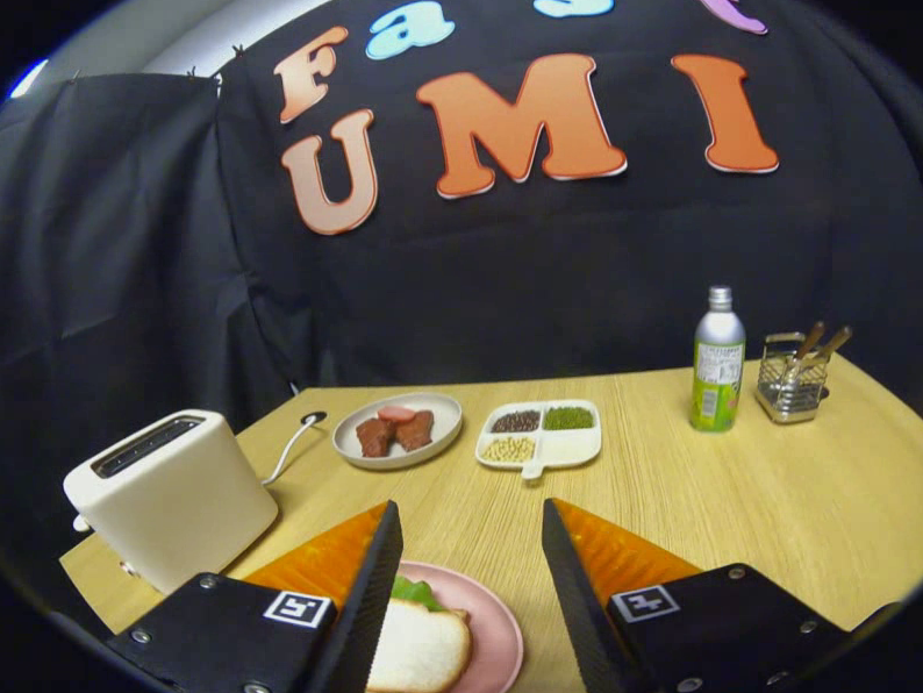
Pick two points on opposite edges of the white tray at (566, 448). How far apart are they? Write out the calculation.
True span ≈ 16.0 cm
Edge pixels: (476, 444), (601, 436)
Span in the image = √((601 - 476)² + (444 - 436)²) = 125 px
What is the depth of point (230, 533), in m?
0.299
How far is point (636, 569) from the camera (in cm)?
8.5
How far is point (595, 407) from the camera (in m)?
0.530
